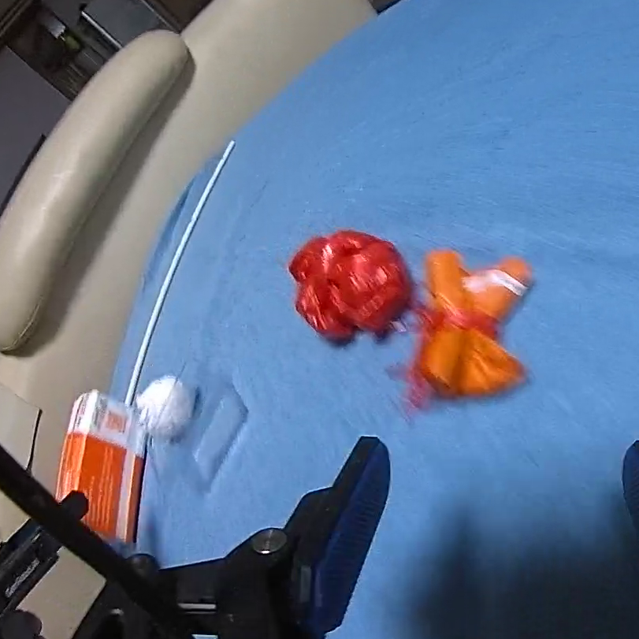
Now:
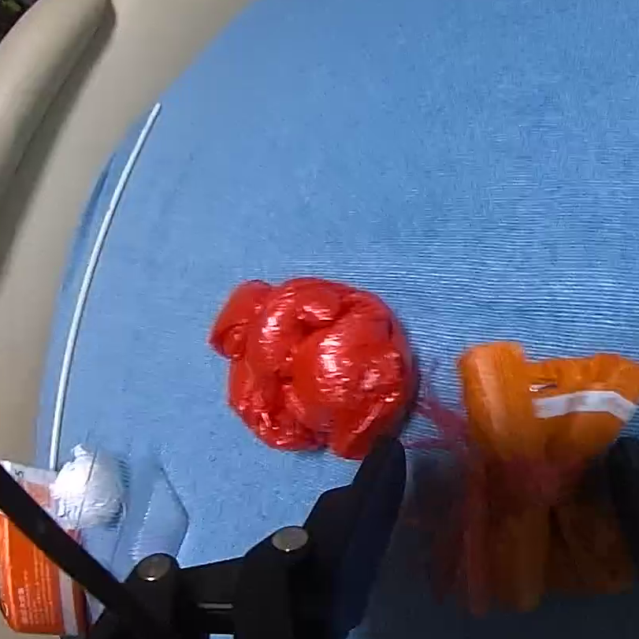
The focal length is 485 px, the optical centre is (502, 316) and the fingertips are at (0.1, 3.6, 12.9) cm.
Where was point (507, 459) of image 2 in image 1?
[444, 307]
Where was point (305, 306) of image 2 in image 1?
[348, 241]
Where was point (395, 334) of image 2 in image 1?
[398, 260]
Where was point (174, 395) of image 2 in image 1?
[243, 336]
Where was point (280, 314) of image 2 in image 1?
[333, 246]
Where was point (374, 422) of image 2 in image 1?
[384, 305]
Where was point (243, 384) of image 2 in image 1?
[305, 291]
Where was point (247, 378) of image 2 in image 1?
[309, 287]
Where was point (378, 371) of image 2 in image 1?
[387, 274]
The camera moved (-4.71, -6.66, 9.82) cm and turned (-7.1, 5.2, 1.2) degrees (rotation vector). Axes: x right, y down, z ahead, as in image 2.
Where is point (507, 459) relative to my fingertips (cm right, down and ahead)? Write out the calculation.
Match in image 1: (444, 307)
Lens distortion: small
With the camera's turn undone = (444, 307) rotated by (7.1, -5.2, -1.2) degrees = (397, 248)
Disparity in y = 248 - 459 = -211 px
Pixels from centre = 248 - 316 = -68 px
Depth = (focal length · move down - pixels from centre · move ahead) / disparity = (485 · (-6.66) - (-68) · 9.82) / (-211) = (-3230.1 - (-667.76)) / (-211) = -2562.34 / (-211) = 12.1 cm
Right of the camera = (x - centre x) · depth / focal length = (507 - 502) · 12.1 / 485 = 0.1 cm
Down from the camera = (y - centre y) · depth / focal length = (459 - 316) · 12.1 / 485 = 3.6 cm
From the fingertips = (right, down, depth) - fingertips = (0.1, 3.6, 12.1) - (0.1, 3.6, 12.9) = (0.0, 0.0, -0.8) cm
Between the fingers? yes
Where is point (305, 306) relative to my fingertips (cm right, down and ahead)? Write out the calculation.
Match in image 1: (348, 241)
Lens distortion: small
With the camera's turn undone = (348, 241) rotated by (7.1, -5.2, -1.2) degrees = (291, 178)
Disparity in y = 178 - 306 = -128 px
Pixels from centre = 178 - 316 = -138 px
Depth = (focal length · move down - pixels from centre · move ahead) / disparity = (485 · (-6.66) - (-138) · 9.82) / (-128) = (-3230.1 - (-1355.16)) / (-128) = -1874.94 / (-128) = 14.6 cm
Right of the camera ≈ -6.3 cm
Down from the camera ≈ -0.3 cm
From the fingertips = (right, down, depth) - fingertips = (-6.3, -0.3, 14.6) - (0.1, 3.6, 12.9) = (-6.4, -3.9, 1.7) cm
Between the fingers? no
